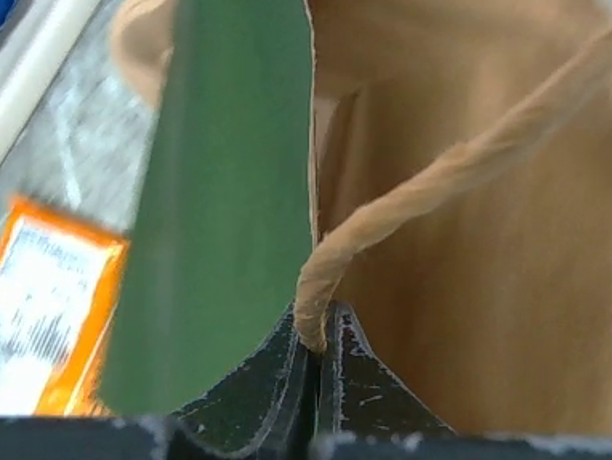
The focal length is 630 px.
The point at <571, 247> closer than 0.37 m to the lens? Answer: Yes.
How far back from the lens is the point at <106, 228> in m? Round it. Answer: That's 0.46 m.
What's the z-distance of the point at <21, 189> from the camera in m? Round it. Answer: About 0.47 m from the camera.
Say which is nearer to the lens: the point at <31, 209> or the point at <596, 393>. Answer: the point at <596, 393>
